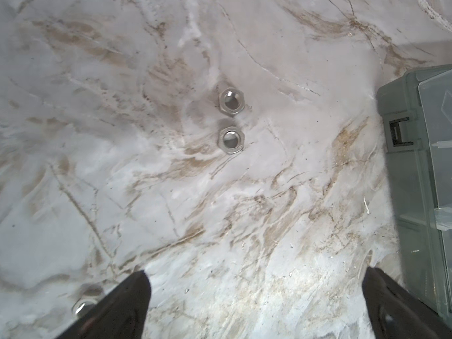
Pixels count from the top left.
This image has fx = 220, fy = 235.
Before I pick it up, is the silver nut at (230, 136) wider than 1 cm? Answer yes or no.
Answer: Yes
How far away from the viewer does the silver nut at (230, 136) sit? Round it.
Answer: Looks like 22 cm.
